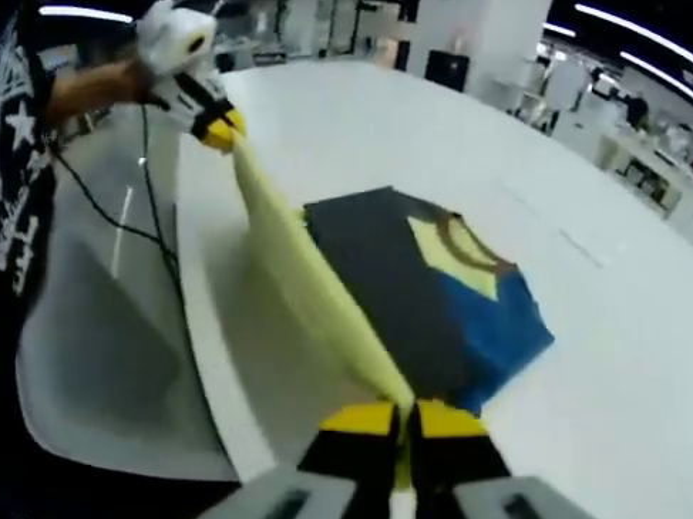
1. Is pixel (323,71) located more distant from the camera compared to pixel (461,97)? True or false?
true
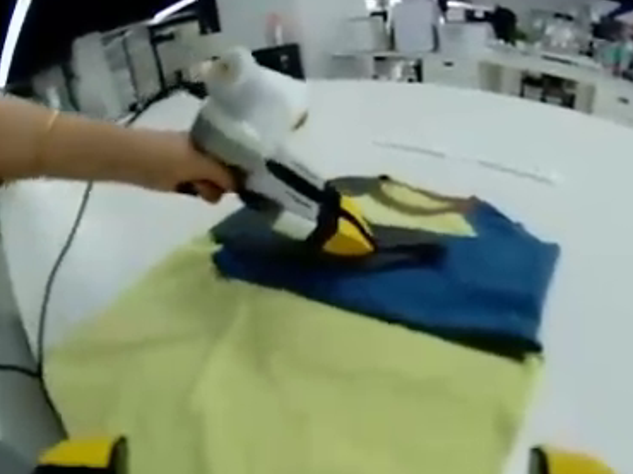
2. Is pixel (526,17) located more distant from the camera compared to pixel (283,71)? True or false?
true
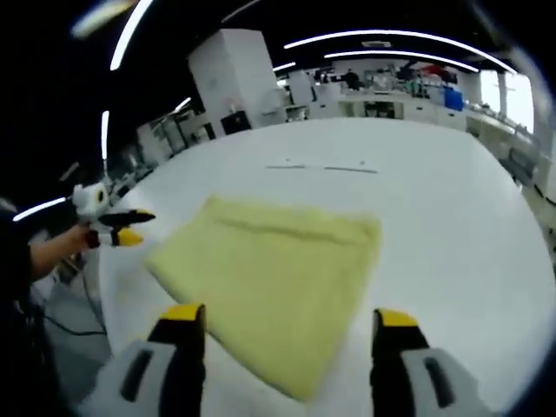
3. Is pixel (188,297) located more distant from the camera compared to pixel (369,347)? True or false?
true
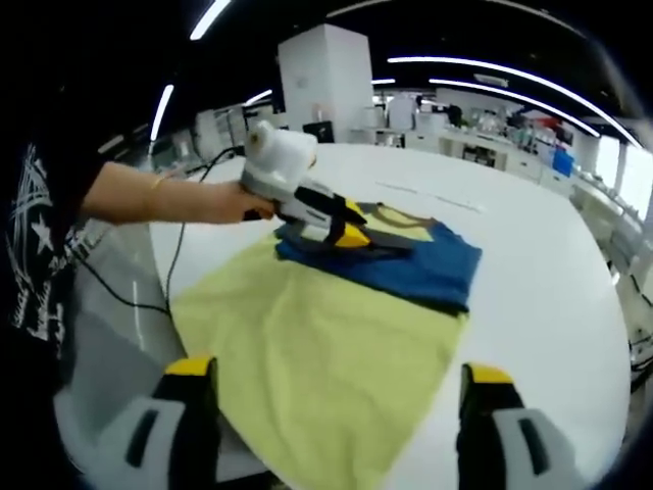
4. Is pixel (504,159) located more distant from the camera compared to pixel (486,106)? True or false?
false
